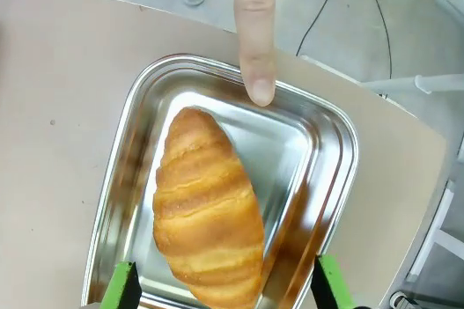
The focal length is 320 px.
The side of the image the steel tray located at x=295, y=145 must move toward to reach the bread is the left.
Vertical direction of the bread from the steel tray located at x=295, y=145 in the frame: down
